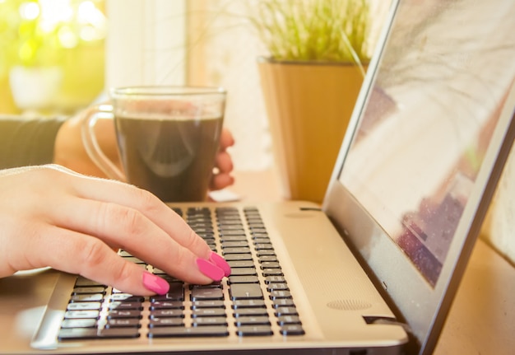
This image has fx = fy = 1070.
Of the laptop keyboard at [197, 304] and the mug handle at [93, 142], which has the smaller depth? The laptop keyboard.
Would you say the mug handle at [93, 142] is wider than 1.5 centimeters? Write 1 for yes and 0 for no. 1
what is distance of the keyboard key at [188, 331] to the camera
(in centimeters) 49 centimeters.
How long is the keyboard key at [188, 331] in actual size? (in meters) 0.04 meters.
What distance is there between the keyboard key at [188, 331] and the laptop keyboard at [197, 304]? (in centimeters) 3 centimeters.
